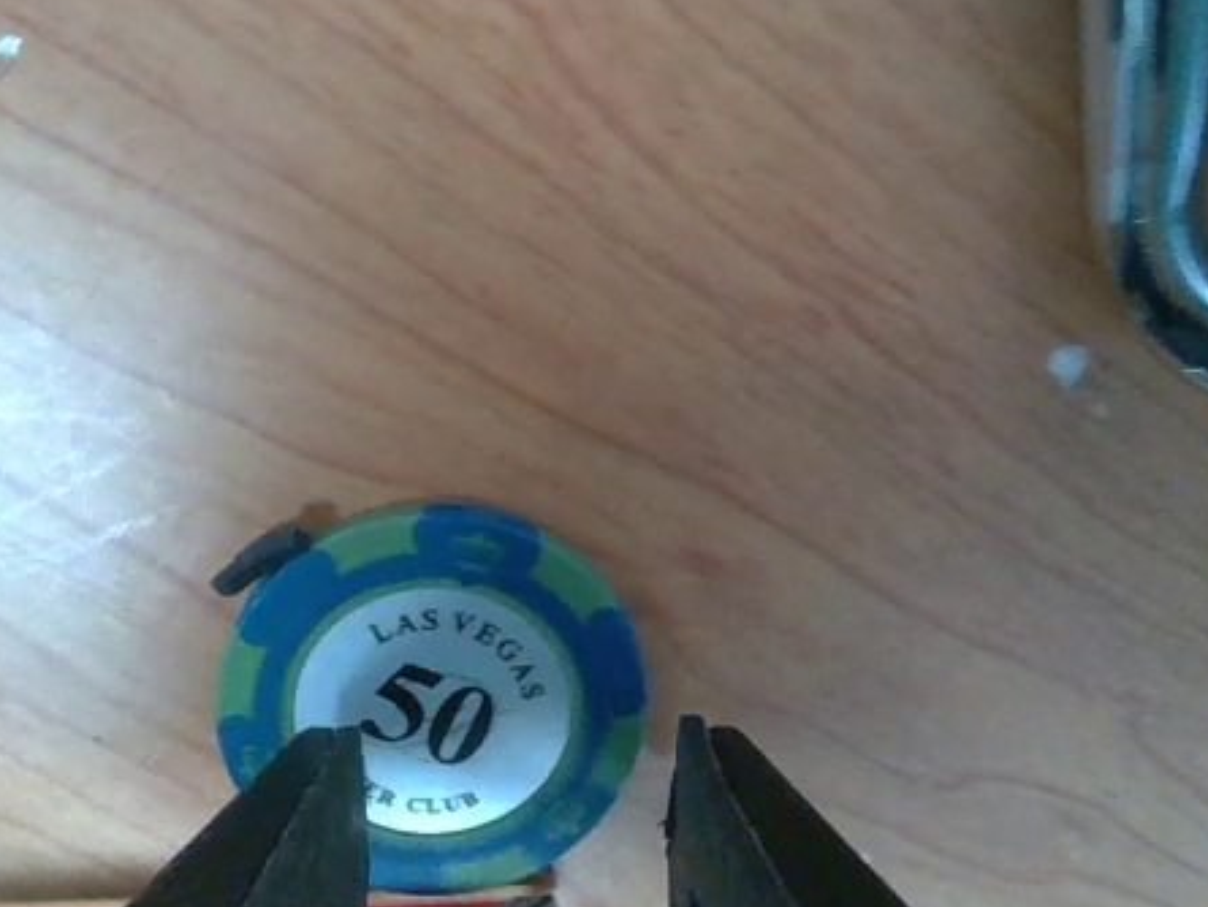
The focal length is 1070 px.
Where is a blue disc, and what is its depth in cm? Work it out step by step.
Location: (441, 625)
Opposite edges: (276, 571), (604, 813)
Size in the image = √((604 - 276)² + (813 - 571)²) = 408 px
Physical size ≈ 3.9 cm
Depth = focal length · physical size / size in the image = 1070 · 3.9 / 408 = 10.2 cm
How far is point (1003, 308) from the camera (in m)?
0.09
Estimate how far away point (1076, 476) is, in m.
0.10
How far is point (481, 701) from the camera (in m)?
0.10
